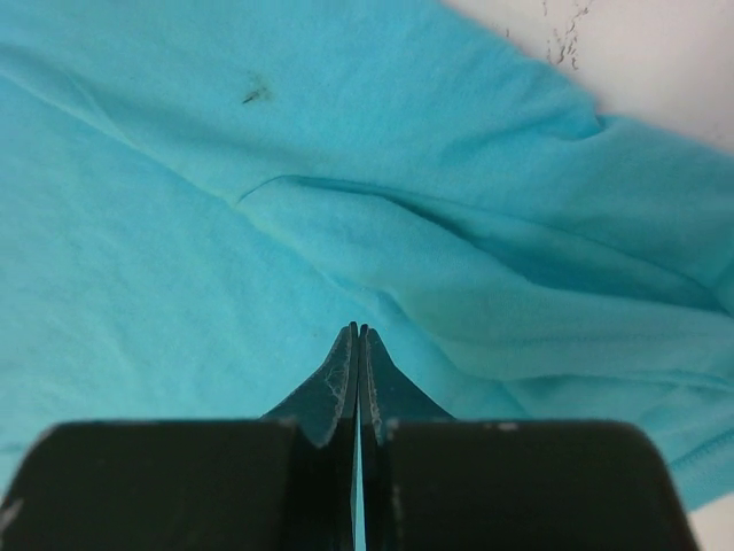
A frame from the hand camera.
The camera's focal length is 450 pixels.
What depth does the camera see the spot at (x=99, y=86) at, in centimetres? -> approx. 17.4 cm
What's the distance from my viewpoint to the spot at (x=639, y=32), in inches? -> approx. 5.6 in
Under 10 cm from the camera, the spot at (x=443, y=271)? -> no
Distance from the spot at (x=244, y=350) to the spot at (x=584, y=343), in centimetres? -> approx. 13.8 cm
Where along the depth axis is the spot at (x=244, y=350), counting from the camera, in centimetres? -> approx. 20.1 cm
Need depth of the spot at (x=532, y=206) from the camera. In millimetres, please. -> approx. 149 mm
